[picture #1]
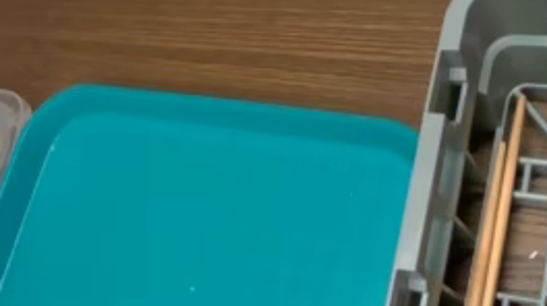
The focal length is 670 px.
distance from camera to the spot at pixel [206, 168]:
438 mm
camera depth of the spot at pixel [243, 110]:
427 mm
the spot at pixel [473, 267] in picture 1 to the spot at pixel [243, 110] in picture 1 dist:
180 mm
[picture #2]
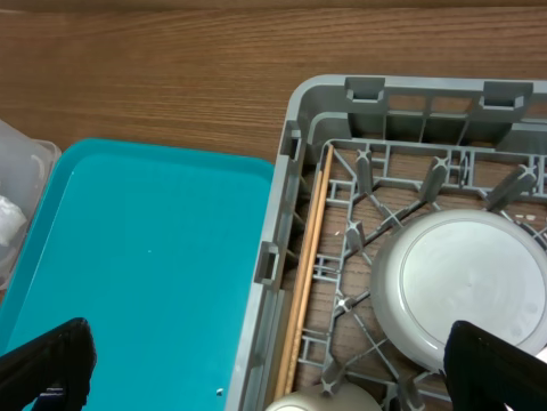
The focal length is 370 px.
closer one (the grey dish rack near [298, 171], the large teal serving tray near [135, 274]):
the grey dish rack
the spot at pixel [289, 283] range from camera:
327 mm
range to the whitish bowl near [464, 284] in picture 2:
225 mm
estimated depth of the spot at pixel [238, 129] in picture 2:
417 mm
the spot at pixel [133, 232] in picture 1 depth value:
445 mm
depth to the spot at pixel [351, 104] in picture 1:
412 mm
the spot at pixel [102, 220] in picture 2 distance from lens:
425 mm
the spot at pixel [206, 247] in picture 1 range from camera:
417 mm
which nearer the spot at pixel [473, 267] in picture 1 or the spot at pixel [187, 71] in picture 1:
the spot at pixel [473, 267] in picture 1
